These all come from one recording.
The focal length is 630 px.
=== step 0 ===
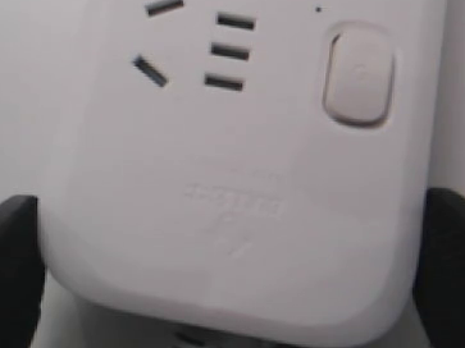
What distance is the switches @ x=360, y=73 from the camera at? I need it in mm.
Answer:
115mm
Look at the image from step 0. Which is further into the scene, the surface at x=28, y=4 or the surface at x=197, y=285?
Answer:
the surface at x=28, y=4
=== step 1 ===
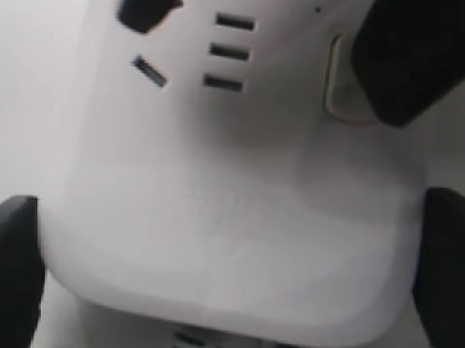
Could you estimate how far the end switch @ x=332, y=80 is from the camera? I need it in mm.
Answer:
114mm
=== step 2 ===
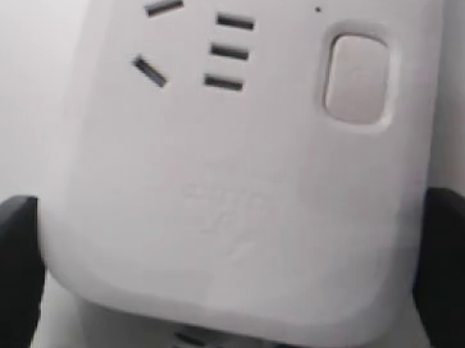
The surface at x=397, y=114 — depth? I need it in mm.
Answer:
111mm
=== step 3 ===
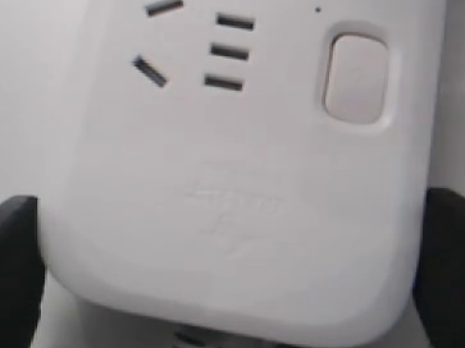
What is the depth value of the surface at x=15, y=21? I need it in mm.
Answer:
150mm
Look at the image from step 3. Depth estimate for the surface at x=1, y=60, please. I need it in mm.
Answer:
149mm
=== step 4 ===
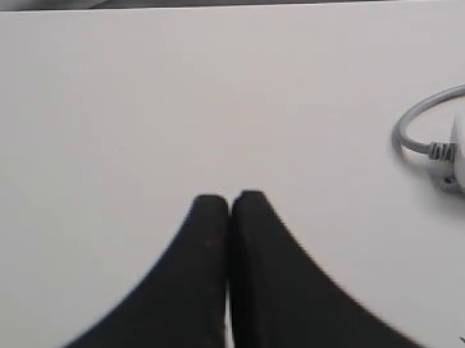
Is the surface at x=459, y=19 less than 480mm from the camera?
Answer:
no
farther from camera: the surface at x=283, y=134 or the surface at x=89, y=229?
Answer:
the surface at x=283, y=134
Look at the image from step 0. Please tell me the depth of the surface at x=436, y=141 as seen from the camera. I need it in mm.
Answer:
151mm
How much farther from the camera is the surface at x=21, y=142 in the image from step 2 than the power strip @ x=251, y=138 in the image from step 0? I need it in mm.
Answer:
35mm
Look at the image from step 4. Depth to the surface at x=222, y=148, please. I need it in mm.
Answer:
459mm
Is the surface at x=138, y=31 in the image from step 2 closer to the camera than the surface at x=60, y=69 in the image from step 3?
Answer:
yes
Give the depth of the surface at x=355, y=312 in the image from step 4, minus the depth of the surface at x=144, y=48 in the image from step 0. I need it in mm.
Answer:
-34mm
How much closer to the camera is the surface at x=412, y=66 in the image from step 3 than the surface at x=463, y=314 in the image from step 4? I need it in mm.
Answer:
226mm
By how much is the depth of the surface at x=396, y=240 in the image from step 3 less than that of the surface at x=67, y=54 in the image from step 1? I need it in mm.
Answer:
40mm
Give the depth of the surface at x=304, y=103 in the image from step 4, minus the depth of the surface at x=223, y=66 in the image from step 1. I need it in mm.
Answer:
387mm
